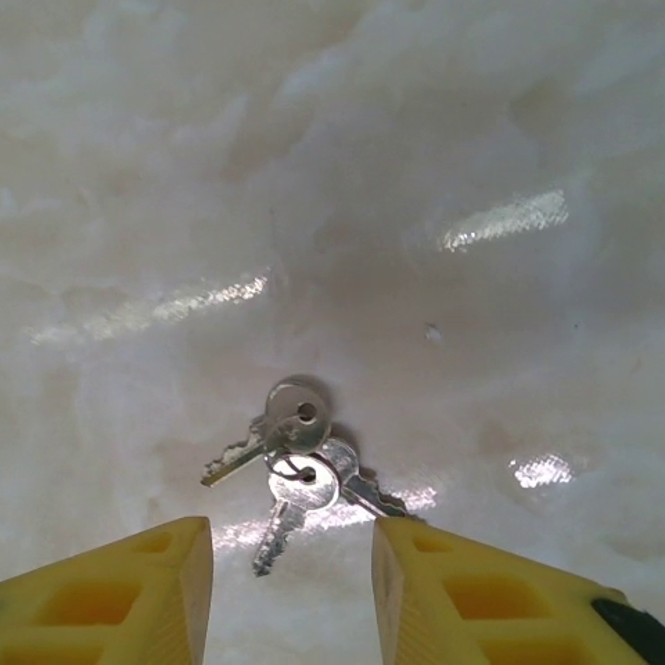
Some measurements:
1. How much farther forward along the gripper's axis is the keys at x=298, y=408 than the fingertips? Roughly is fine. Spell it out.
Six centimetres.
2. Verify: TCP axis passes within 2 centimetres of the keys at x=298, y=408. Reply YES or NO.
YES.
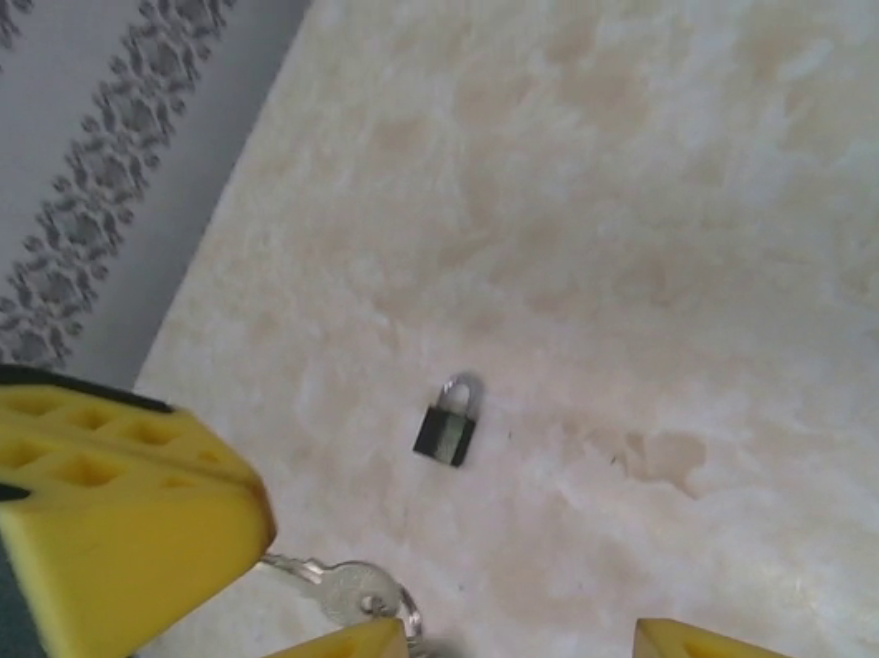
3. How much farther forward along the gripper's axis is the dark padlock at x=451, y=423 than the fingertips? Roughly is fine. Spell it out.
Twenty-five centimetres.
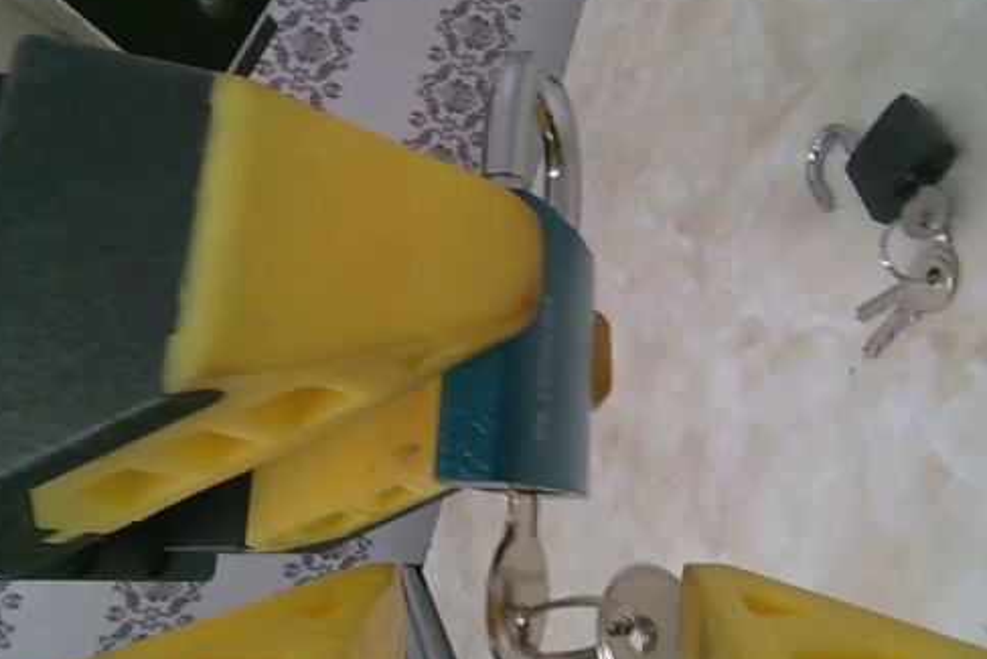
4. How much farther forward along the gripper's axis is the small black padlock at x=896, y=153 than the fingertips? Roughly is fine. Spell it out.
Seventeen centimetres.
